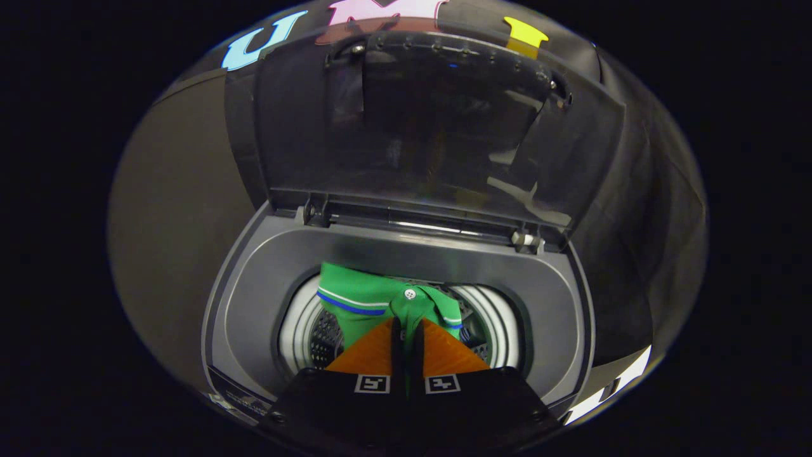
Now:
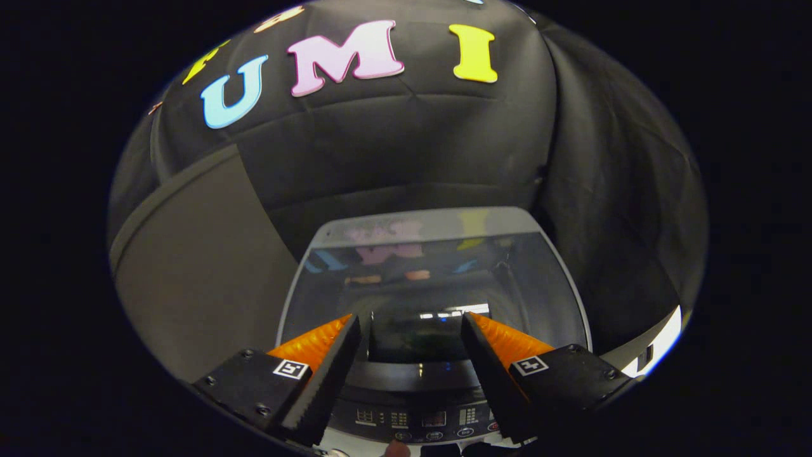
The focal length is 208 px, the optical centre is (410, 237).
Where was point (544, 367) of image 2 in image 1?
on the gripper
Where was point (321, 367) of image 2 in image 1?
on the gripper
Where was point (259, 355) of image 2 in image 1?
on the gripper
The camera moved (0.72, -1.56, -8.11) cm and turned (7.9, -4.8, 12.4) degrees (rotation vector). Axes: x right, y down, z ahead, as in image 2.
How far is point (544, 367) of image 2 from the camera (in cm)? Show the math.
In image 1: it moves with the camera, so can't triangulate
Depth by eye ≈ 5.8 cm
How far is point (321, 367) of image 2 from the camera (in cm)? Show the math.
In image 1: it moves with the camera, so can't triangulate
Depth by eye ≈ 7.5 cm
